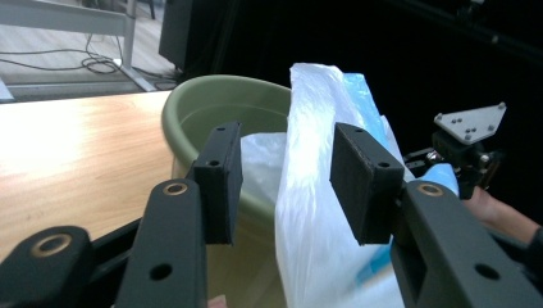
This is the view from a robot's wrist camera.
Operator: From where the camera stands, is the spot at pixel 224,44 or the spot at pixel 8,113 closer?
Robot: spot at pixel 8,113
Operator: Is the spot at pixel 63,145 at a shallower depth than the spot at pixel 133,132? True or false?
Robot: true
Operator: Quick check: how far is the spot at pixel 8,113 from the spot at pixel 167,86 (millimetres)? Leave out the unit.
Robot: 1732
